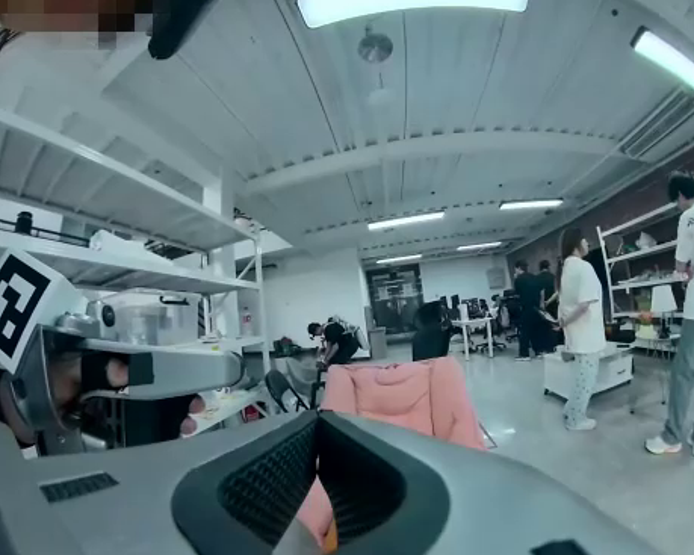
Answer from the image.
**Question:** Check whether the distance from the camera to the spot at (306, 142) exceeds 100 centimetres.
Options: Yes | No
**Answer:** Yes

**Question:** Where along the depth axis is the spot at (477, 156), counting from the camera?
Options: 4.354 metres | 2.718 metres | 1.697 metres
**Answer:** 2.718 metres

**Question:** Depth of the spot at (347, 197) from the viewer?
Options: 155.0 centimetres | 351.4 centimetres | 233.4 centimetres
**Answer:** 351.4 centimetres

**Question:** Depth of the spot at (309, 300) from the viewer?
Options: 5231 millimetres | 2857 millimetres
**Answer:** 5231 millimetres

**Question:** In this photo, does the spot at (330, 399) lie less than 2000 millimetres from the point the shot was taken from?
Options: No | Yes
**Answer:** Yes

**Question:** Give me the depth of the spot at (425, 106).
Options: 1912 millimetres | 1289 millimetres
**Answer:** 1912 millimetres

